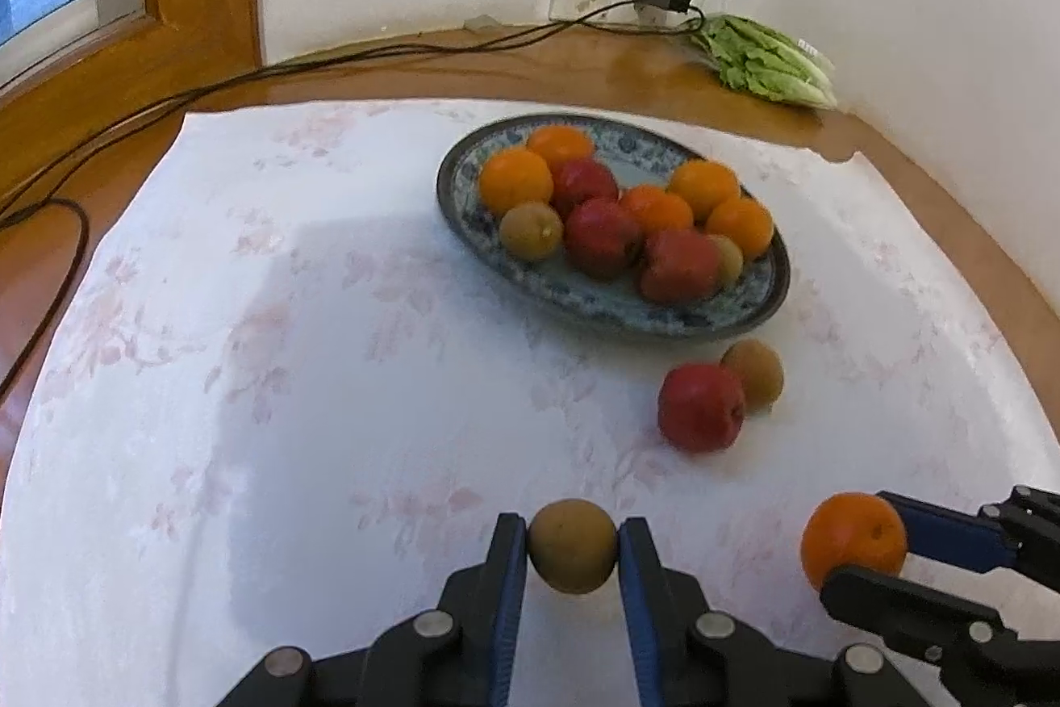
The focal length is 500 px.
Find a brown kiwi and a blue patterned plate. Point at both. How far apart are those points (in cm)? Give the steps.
Brown kiwi: at (572, 546), depth ≈ 11.3 cm
Blue patterned plate: at (774, 292), depth ≈ 21.1 cm
Offset across the image ≈ 12.7 cm
Depth offset = 21.1 - 11.3 = 9.8 cm
Total distance = √(offset across the image² + depth offset²) = √(12.7² + 9.8²) = 16.0 cm
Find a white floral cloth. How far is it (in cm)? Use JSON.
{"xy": [225, 377], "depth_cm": 14.9}
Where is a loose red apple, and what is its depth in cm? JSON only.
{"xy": [701, 407], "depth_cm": 15.7}
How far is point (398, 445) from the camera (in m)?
0.153
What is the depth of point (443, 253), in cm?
20.2
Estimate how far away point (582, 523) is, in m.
0.116
